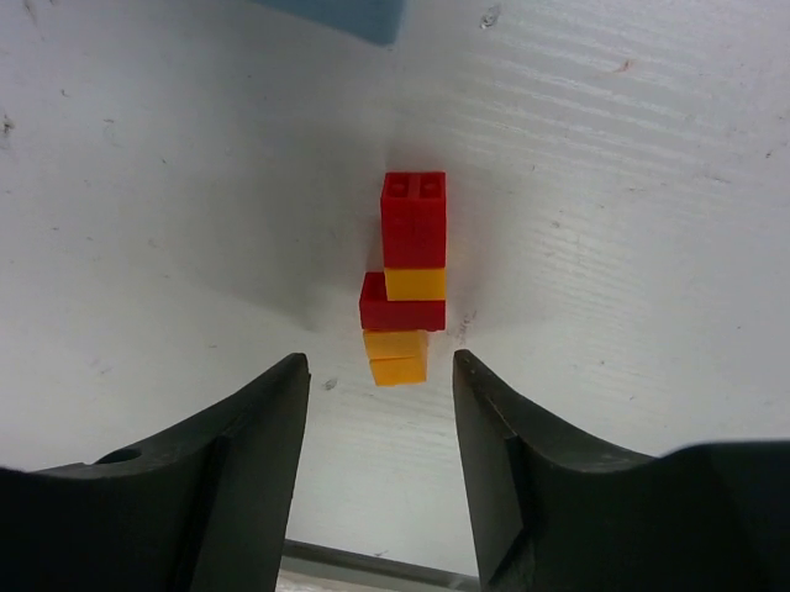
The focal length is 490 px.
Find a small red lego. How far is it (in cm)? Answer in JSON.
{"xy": [379, 313], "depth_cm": 13.6}
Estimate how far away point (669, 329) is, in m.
0.15
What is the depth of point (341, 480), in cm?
21.0
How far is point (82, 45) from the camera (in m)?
0.11
